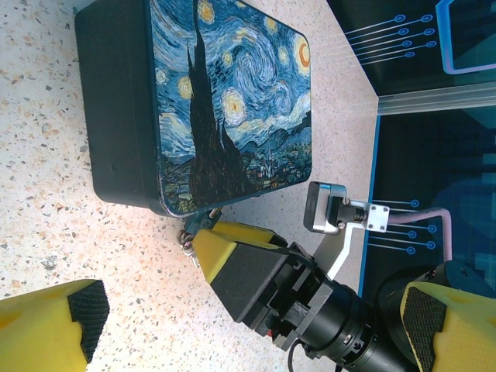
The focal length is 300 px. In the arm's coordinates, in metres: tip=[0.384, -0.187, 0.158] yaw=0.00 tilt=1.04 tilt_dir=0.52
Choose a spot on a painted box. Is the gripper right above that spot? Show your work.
Painted box: at (197, 84)
Going straight down, the gripper lands at: (51, 239)
Offset right in the image ~ 0.043 m
Offset up in the image ~ 0.087 m
Image right, in the arm's axes = (cos(yaw), sin(yaw)) = (cos(0.00), sin(0.00)) = (1.000, 0.000)
Image up, in the arm's axes = (-sin(yaw), cos(yaw)) = (0.000, 1.000)
Move = offset right * image right + offset up * image up = 0.043 * (1.000, 0.000) + 0.087 * (0.000, 1.000) = (0.043, 0.087) m
Goal = tip + move = (0.384, -0.187) + (0.043, 0.087) = (0.427, -0.100) m
Length of the move = sqrt(0.043**2 + 0.087**2) = 0.097 m
Lined up (within 0.02 m)? 0.097 >= 0.02, so no
